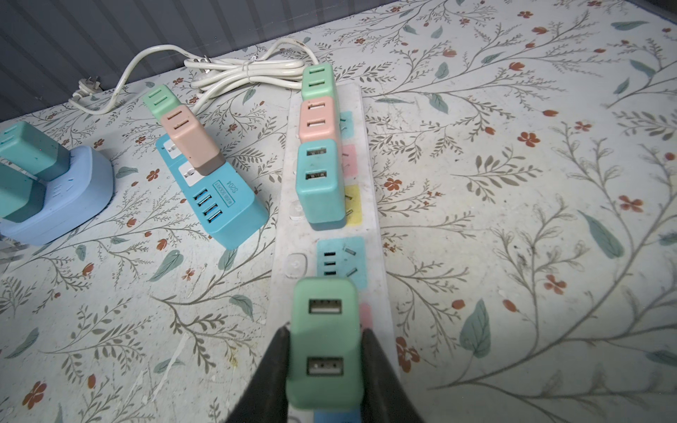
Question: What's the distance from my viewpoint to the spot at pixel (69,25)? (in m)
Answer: ~0.387 m

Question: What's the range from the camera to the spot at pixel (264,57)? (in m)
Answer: ~0.364 m

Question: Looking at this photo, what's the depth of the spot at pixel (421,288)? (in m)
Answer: ~0.170 m

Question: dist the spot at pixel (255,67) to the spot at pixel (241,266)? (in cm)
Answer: ~24.6 cm

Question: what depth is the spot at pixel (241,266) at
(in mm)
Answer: ~205 mm

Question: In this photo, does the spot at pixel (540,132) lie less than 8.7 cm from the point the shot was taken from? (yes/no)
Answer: No

